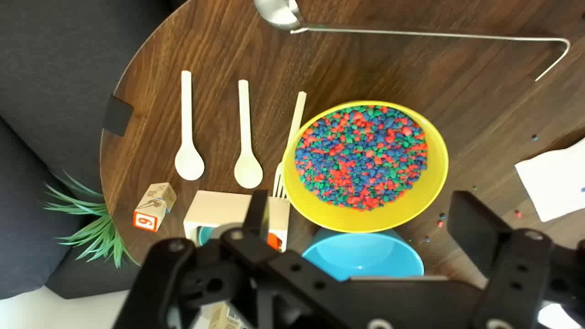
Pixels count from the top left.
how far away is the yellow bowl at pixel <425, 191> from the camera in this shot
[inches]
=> It's 15.0 in away.
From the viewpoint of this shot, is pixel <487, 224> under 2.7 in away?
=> no
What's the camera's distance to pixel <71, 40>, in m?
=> 0.823 m or so.
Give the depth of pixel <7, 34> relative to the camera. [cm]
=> About 81.6 cm.
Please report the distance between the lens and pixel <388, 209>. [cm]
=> I'd say 41.1 cm.
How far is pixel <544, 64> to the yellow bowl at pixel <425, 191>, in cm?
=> Around 17.4 cm, point to point.
